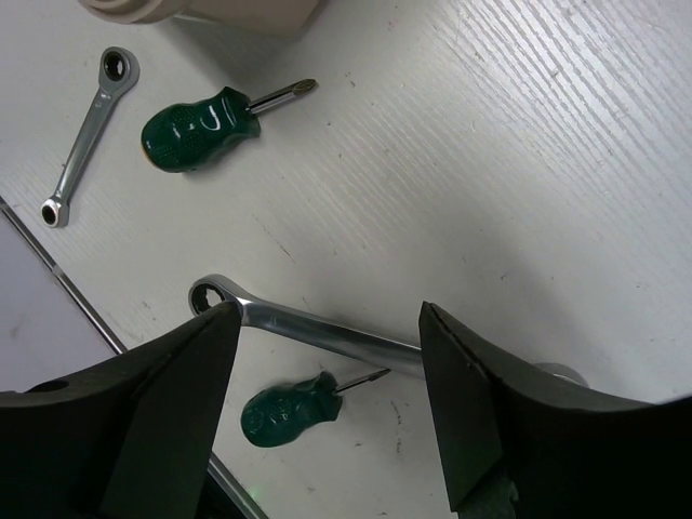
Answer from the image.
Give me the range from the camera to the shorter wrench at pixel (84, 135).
27.0cm
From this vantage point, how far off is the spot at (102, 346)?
31.7cm
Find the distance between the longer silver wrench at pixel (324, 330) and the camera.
24.5cm
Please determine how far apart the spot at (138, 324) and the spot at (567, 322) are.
27.3cm
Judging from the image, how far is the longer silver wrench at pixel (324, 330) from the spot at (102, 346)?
18.8cm
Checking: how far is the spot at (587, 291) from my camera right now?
19.6cm
